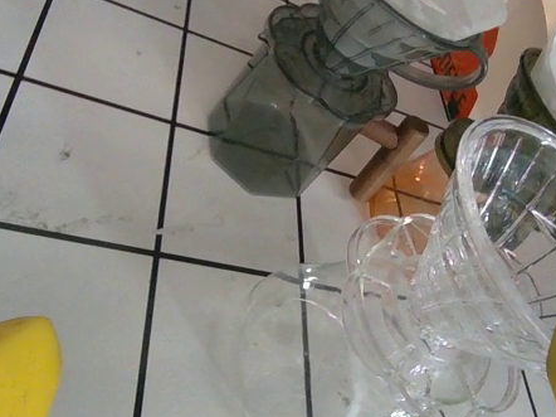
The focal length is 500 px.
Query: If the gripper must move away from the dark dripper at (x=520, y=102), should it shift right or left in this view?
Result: Left
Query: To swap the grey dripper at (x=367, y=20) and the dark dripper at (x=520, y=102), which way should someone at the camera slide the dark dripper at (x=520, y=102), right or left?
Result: Left
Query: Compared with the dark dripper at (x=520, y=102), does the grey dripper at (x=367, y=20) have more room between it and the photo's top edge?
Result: No
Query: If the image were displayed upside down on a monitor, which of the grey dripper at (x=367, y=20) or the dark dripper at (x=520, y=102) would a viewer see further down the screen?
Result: The grey dripper
